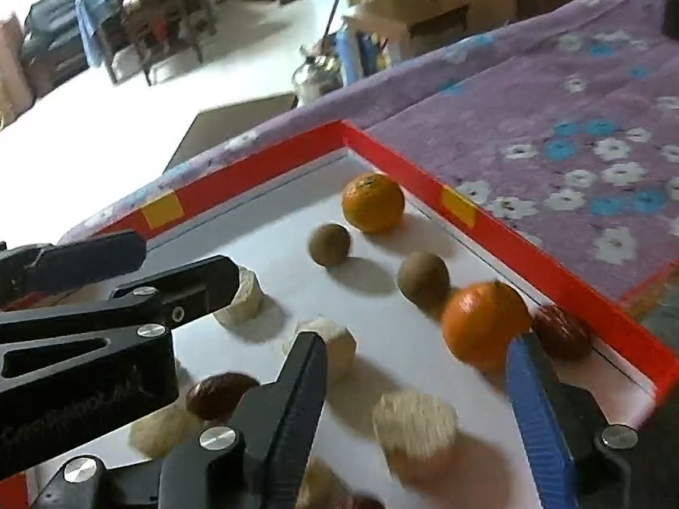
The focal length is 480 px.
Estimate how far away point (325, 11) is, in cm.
307.0
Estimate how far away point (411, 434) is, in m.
0.152
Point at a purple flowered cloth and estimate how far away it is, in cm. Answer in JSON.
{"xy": [619, 144], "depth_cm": 30.0}
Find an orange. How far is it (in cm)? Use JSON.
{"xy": [481, 319], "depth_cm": 17.2}
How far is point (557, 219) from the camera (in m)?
0.261
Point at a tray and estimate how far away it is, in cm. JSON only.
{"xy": [256, 210], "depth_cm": 29.2}
